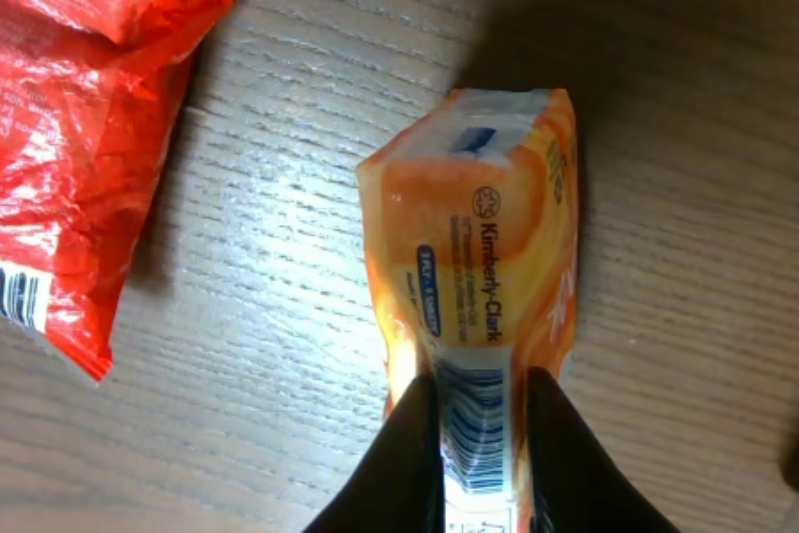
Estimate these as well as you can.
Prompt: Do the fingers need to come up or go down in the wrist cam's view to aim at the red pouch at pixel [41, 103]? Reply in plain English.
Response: Up, in the image.

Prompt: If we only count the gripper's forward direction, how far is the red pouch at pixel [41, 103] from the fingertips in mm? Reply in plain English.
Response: Approximately 26 mm.

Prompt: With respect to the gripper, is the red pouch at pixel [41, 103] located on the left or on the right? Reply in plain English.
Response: Left, that's it.

